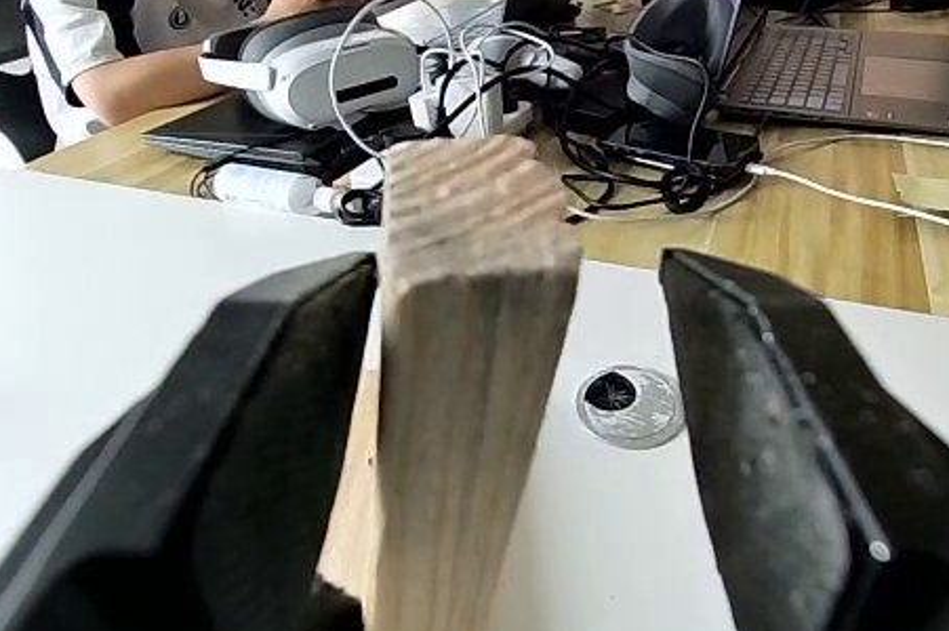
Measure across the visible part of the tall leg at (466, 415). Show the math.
True size ≈ 2.5 cm
Endpoints: (380, 412), (544, 418)
Apparent size = √((544 - 380)² + (418 - 412)²) = 164 px
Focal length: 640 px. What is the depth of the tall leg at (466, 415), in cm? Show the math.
Distance = focal length × true size / apparent size = 640 × 2.5 / 164 = 9.8 cm
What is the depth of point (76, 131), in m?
1.011
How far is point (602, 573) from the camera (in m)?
0.267
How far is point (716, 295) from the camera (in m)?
0.081
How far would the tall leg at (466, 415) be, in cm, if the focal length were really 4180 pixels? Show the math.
Distance = focal length × true size / apparent size = 4180 × 2.5 / 164 = 63.7 cm
